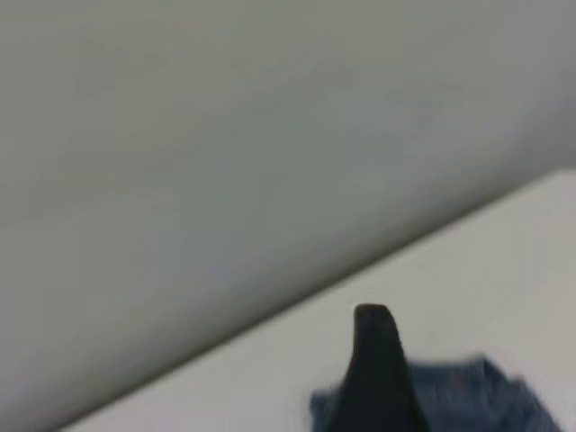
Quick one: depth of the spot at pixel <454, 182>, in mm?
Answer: About 938mm.
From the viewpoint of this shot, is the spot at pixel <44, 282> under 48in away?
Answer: Yep.
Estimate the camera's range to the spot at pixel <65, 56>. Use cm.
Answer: About 48.2cm.
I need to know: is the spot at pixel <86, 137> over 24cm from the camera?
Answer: Yep.
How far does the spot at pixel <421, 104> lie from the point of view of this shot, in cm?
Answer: About 77.4cm.
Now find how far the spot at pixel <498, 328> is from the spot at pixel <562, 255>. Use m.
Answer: About 0.167m.
